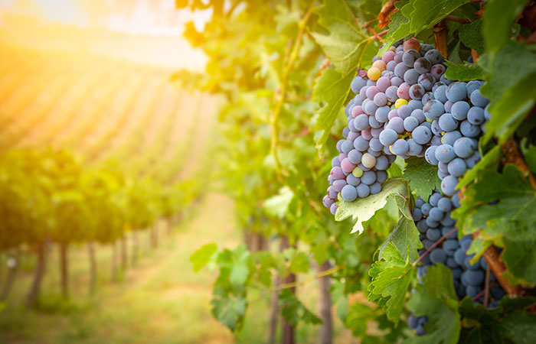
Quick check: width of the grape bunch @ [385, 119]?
About 8.6 cm.

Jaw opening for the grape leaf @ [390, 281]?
About 7.0 cm.

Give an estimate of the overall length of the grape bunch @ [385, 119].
About 16.9 cm.

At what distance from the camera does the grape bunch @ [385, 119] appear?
About 34.7 cm.

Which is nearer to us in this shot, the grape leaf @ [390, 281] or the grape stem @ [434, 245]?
The grape leaf.

